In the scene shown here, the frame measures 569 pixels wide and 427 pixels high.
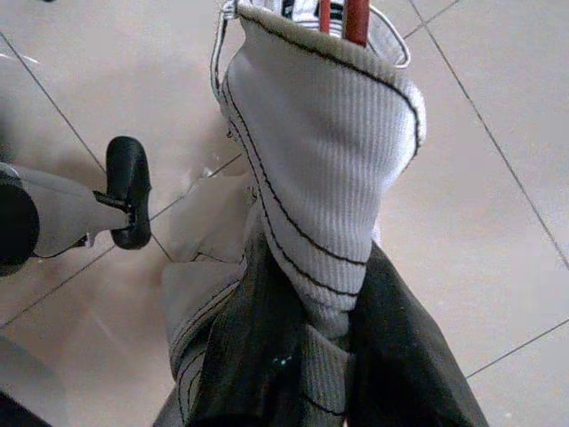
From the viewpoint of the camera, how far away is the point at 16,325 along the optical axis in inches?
27.23

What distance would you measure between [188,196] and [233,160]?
10.3 centimetres

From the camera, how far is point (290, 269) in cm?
6.2

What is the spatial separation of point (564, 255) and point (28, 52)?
994 mm

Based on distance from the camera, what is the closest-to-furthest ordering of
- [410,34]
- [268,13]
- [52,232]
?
[268,13] → [52,232] → [410,34]

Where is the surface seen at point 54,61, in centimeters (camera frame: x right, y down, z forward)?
(-38.5, -24.5, 59.0)

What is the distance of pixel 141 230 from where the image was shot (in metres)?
0.63

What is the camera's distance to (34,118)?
604mm

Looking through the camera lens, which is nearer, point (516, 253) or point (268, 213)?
point (268, 213)

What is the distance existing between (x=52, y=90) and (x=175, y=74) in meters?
0.21

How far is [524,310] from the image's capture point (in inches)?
26.28

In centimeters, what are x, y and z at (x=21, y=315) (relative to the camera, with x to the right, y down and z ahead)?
(-51.1, 20.5, 68.6)

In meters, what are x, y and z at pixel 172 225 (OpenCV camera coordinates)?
(-0.207, 0.030, 0.647)

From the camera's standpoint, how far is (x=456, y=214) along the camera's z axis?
635 mm

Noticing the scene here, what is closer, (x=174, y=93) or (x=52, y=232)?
(x=52, y=232)

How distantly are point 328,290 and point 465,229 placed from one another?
659mm

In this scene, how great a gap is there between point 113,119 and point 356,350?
2.133ft

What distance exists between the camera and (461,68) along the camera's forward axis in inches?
23.14

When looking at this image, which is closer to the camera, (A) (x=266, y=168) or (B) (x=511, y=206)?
(A) (x=266, y=168)

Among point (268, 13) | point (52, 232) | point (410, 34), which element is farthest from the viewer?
point (410, 34)

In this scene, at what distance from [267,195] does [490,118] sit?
65.7cm

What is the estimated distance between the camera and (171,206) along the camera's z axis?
64.2 centimetres

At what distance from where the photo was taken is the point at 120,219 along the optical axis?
55.9cm
